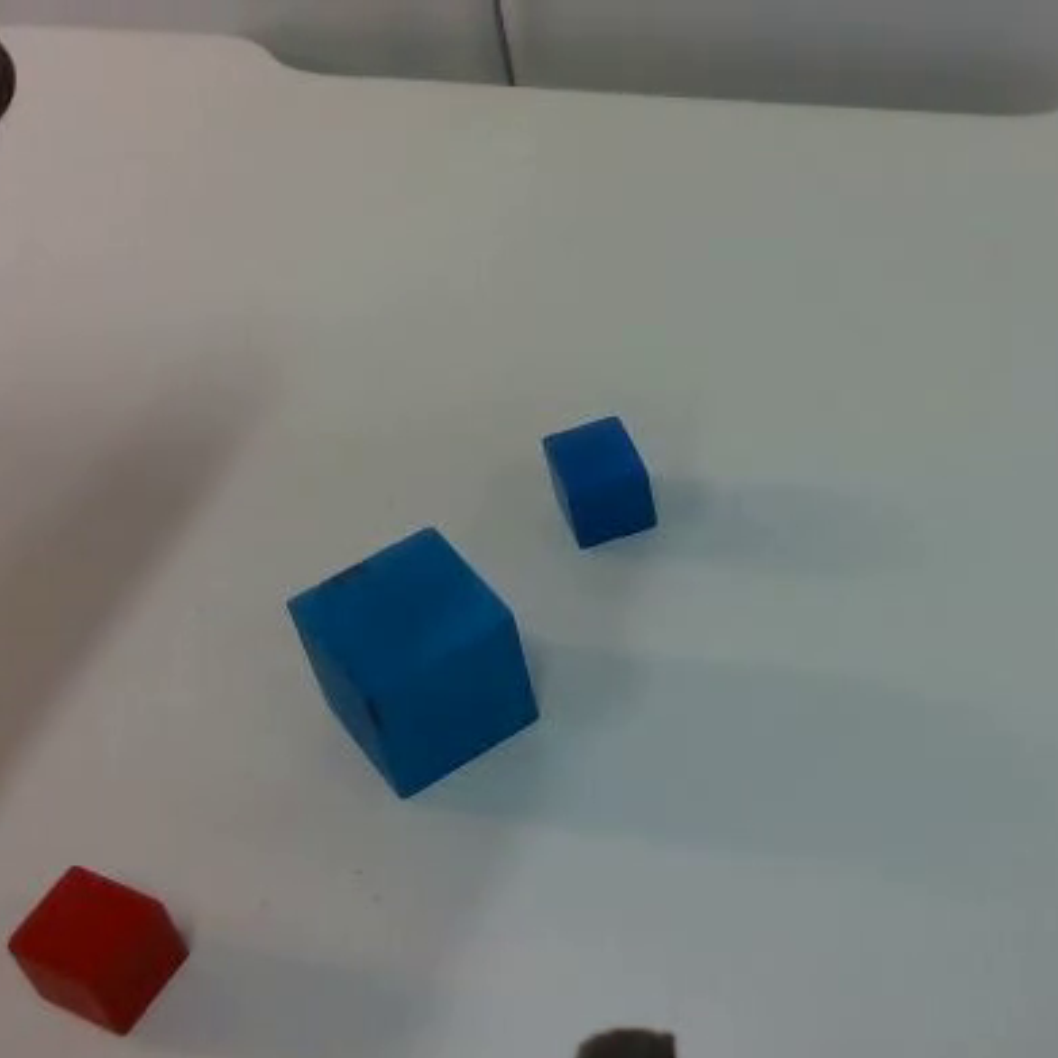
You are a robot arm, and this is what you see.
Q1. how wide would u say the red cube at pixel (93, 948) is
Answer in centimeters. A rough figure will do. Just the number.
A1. 4

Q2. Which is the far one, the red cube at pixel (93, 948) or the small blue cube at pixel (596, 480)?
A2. small blue cube

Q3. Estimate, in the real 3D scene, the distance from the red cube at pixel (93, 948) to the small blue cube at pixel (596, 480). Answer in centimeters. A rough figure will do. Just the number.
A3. 21

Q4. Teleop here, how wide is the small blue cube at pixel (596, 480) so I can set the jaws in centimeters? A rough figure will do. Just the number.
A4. 3

